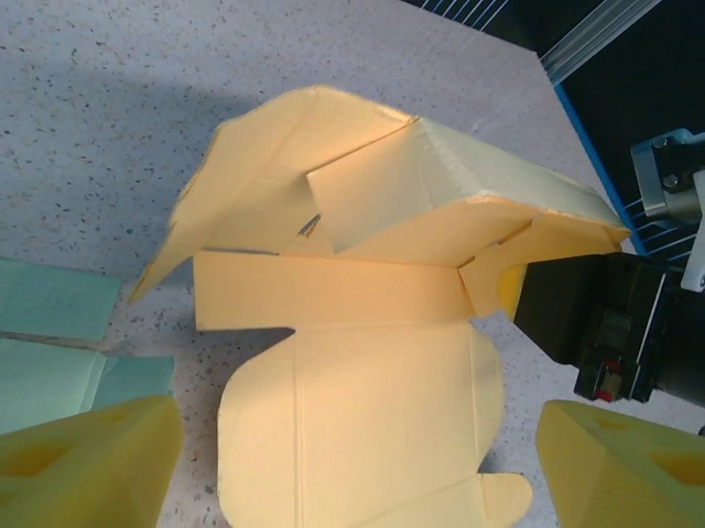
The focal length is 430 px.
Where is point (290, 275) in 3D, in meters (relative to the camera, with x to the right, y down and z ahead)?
(-0.031, 0.006, 0.213)

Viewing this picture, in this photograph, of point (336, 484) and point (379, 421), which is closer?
point (336, 484)

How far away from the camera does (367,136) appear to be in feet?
0.48

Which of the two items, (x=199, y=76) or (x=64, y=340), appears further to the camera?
(x=199, y=76)

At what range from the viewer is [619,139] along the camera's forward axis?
0.62 metres

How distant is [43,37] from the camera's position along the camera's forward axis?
259mm

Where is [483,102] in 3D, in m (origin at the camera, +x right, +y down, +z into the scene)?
(0.157, -0.193, 0.512)

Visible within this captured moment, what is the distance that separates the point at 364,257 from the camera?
0.24m

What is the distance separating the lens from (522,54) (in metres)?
0.64

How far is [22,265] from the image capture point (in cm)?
20.6

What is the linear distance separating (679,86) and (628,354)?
0.57 meters

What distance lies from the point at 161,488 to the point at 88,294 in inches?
6.40

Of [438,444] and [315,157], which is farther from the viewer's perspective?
[438,444]

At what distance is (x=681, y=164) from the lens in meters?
0.19

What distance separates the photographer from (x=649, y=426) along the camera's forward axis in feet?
0.25

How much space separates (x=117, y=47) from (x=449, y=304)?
0.28 meters

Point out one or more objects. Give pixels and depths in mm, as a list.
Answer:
- paper box (364, 374): 232 mm

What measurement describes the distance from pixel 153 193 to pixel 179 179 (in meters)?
0.02
